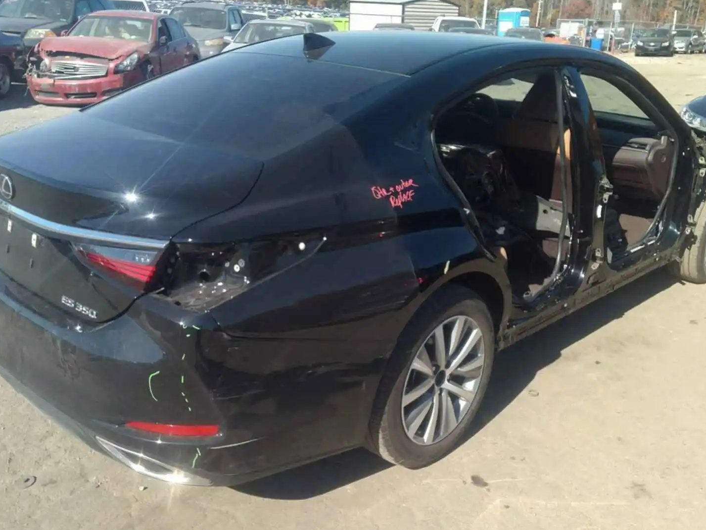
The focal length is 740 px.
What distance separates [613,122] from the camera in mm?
4963

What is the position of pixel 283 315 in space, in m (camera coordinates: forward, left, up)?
(2.33, 0.22, -0.16)

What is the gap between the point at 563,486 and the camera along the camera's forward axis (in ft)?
10.1

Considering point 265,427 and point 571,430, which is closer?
point 265,427

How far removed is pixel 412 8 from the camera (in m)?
36.5

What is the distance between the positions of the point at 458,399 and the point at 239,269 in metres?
1.35

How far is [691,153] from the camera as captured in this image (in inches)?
189

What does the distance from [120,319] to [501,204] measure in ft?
7.65

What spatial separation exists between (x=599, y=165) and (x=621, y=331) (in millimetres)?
1307

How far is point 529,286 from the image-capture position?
3806 millimetres

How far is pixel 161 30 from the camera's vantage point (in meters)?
12.6

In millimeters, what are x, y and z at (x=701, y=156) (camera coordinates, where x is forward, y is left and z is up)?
(4973, -2388, 741)

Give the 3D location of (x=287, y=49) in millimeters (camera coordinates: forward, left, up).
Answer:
(3662, 326, 1068)

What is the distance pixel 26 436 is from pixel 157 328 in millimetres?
1400

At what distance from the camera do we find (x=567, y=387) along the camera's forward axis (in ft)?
12.7

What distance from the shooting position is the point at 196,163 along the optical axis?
2.56 meters

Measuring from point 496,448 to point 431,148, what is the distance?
1.39 m

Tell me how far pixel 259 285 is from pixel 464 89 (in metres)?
1.38

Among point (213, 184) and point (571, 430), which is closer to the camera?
point (213, 184)

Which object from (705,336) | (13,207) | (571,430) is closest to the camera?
(13,207)

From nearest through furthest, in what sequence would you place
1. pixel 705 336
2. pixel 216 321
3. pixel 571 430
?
pixel 216 321 → pixel 571 430 → pixel 705 336

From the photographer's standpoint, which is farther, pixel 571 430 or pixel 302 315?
pixel 571 430

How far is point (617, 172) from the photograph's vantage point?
4.60 meters
